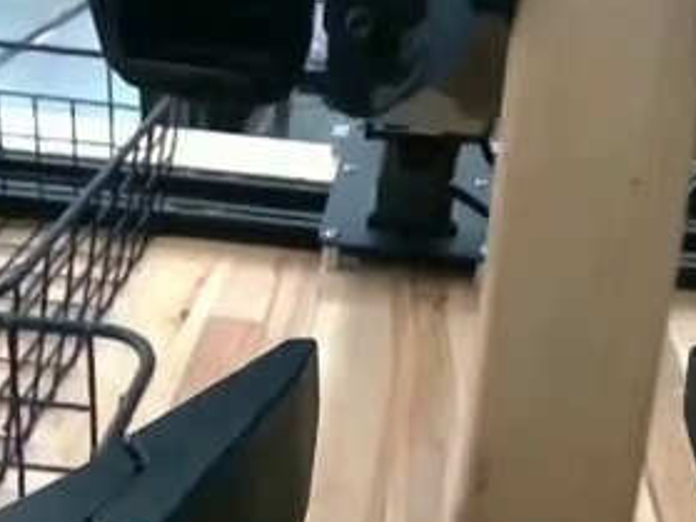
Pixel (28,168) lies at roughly 64.3 centimeters from the camera.
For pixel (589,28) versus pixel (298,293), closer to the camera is pixel (589,28).
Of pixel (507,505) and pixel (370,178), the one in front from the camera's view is pixel (507,505).
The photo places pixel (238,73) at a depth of 16.6 centimeters.
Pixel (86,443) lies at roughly 42.1 centimeters from the camera.
